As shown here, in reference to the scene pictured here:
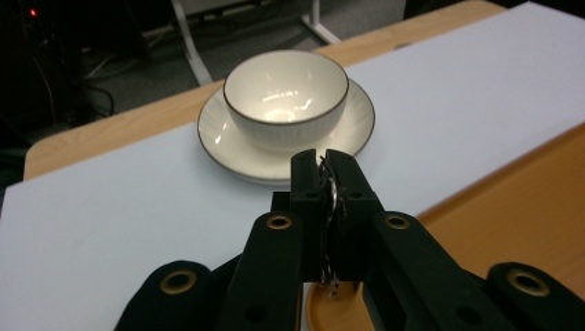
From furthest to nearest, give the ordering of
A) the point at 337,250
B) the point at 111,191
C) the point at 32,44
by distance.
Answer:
the point at 32,44
the point at 111,191
the point at 337,250

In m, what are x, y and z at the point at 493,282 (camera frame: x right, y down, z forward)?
(0.038, 0.022, 0.057)

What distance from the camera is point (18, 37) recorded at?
1022mm

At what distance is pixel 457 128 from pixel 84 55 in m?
2.063

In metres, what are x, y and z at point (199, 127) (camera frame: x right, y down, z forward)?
(-0.094, -0.038, 0.301)

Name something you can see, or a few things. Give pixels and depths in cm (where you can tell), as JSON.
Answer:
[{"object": "metal spoon", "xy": [330, 200]}, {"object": "white saucer", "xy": [221, 141], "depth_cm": 30.5}, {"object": "white bowl", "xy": [286, 88], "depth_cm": 31.5}, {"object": "wooden tray", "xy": [524, 207], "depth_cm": 25.2}]

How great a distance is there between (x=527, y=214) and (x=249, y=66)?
0.923 feet

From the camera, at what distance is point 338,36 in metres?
1.704

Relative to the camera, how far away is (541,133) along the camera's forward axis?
31.2cm

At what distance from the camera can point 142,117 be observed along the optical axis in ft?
1.302

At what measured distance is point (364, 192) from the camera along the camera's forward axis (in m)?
0.083

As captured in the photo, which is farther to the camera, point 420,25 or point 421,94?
point 420,25

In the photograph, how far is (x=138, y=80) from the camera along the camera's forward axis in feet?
5.050

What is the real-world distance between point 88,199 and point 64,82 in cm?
121.9

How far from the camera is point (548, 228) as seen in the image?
0.784 feet

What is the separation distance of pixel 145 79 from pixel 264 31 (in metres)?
0.742

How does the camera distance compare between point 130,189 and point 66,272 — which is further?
point 130,189

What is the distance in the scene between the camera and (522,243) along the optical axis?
23.2 centimetres
